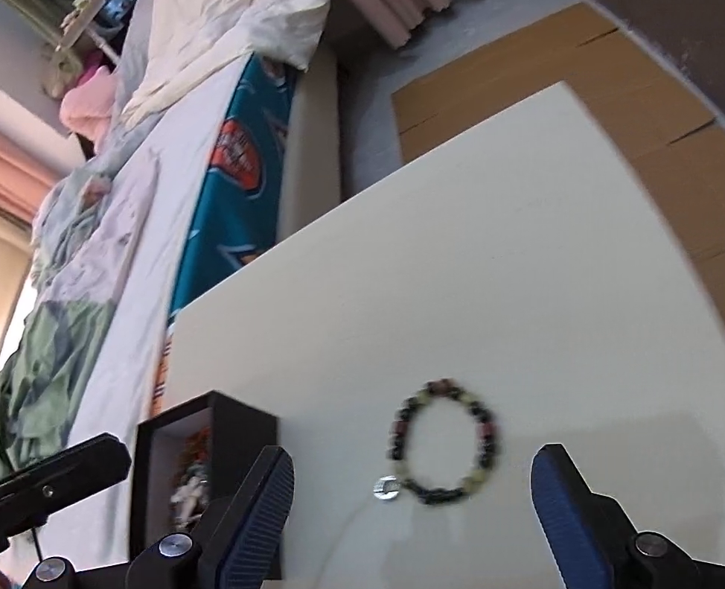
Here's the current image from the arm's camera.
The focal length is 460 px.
whats closer to the camera the spot at pixel [207, 257] or the spot at pixel [644, 13]
Answer:
The spot at pixel [207, 257]
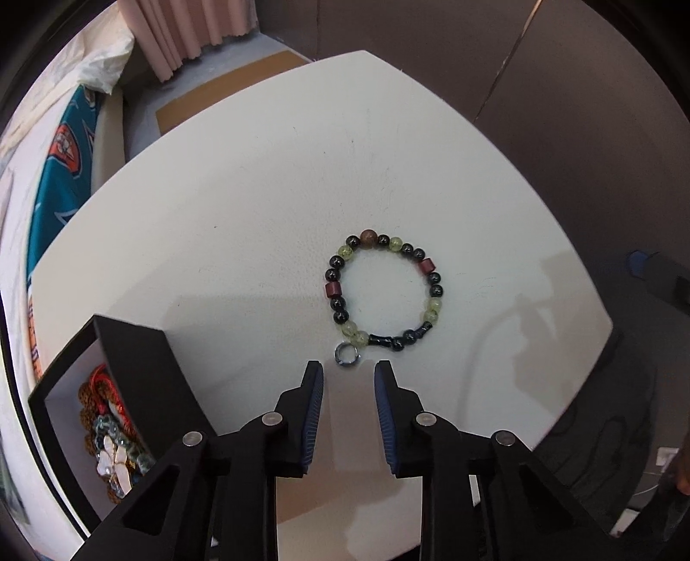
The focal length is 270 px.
whats closer to the camera the spot at pixel [350, 509] or the spot at pixel [442, 198]
Answer:
The spot at pixel [350, 509]
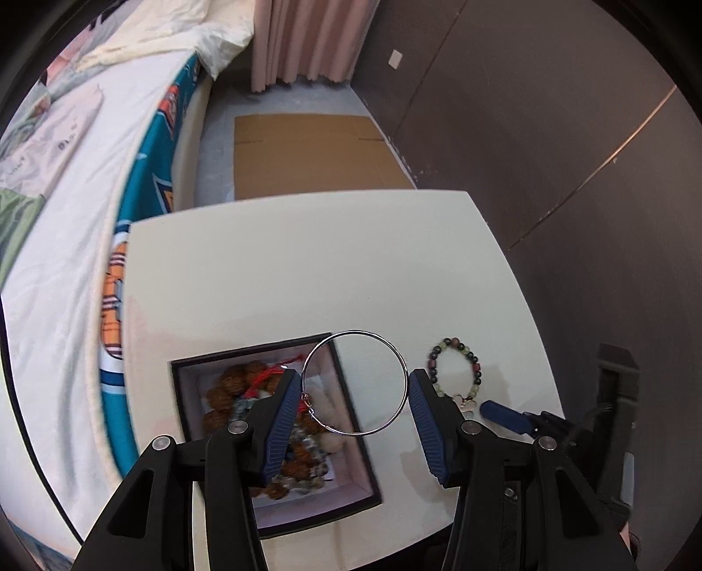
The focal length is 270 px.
whats closer to the camera the spot at pixel [399, 387] or the spot at pixel [328, 447]
Answer:
The spot at pixel [328, 447]
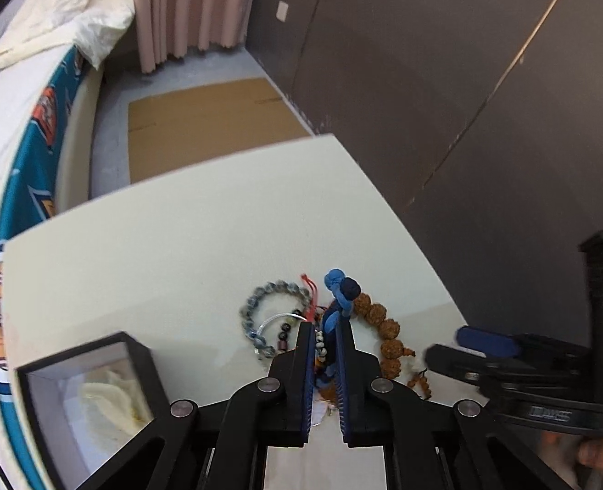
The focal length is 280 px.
whats closer to the camera the spot at pixel [312, 113] or the spot at pixel [519, 142]
Answer:
The spot at pixel [519, 142]
